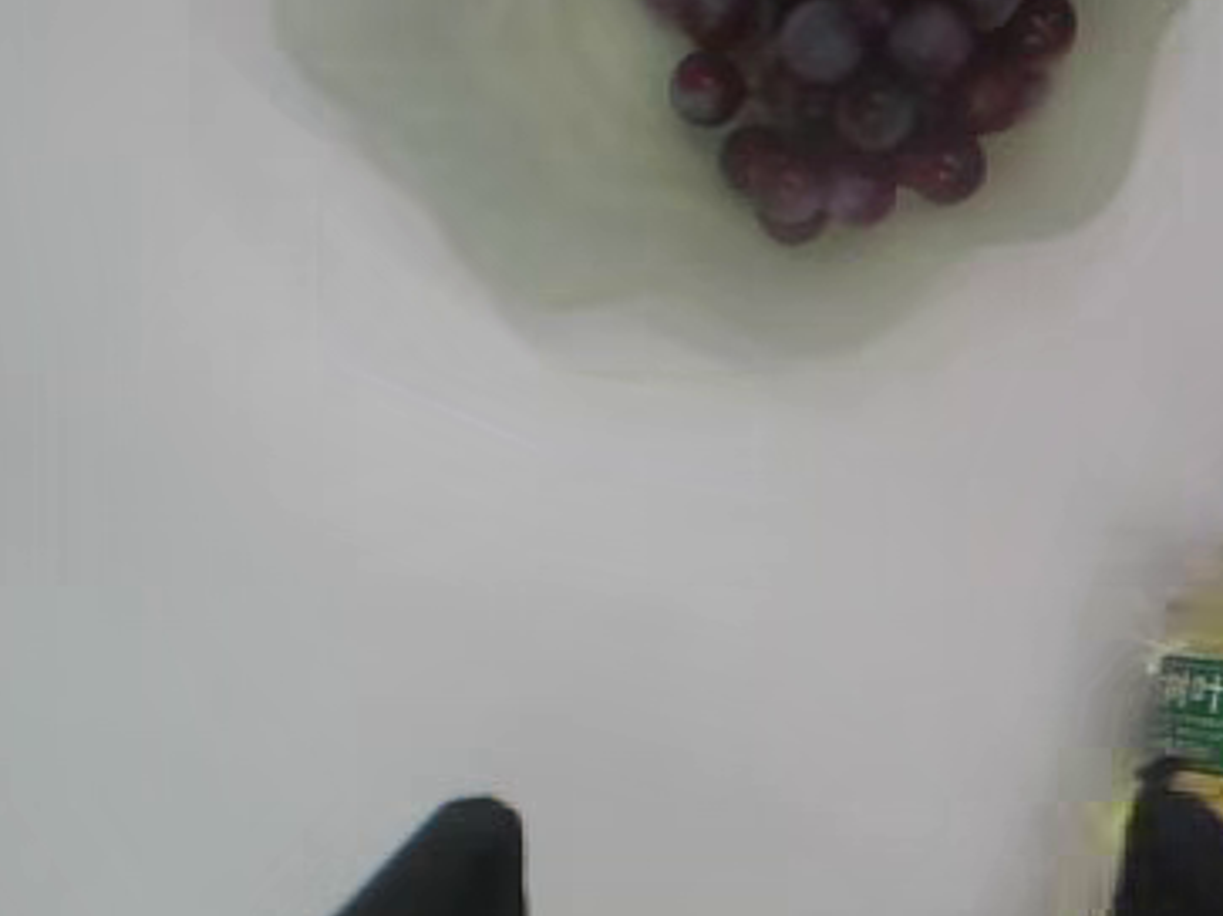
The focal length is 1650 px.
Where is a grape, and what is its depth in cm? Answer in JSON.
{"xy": [823, 45], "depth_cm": 37.3}
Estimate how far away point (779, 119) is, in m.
0.403
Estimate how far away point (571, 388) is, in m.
0.435
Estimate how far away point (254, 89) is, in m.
0.435
